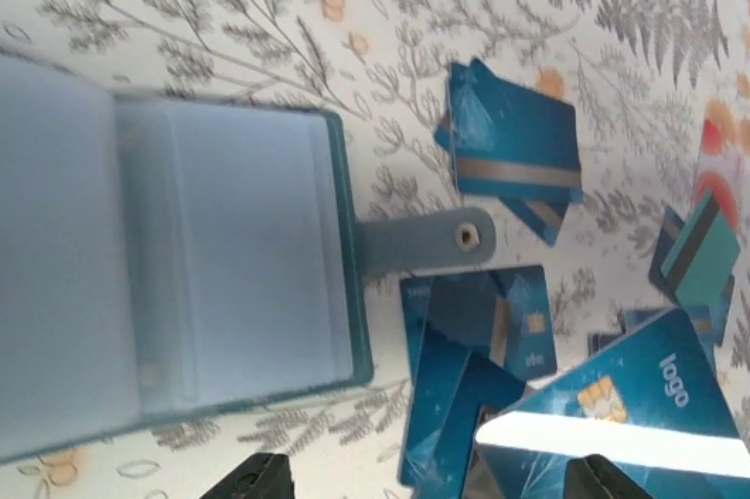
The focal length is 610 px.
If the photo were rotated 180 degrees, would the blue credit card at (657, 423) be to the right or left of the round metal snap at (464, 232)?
left
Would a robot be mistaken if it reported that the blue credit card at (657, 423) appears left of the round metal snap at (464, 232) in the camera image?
yes
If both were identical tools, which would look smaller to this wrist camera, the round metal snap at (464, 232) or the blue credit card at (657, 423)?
the round metal snap
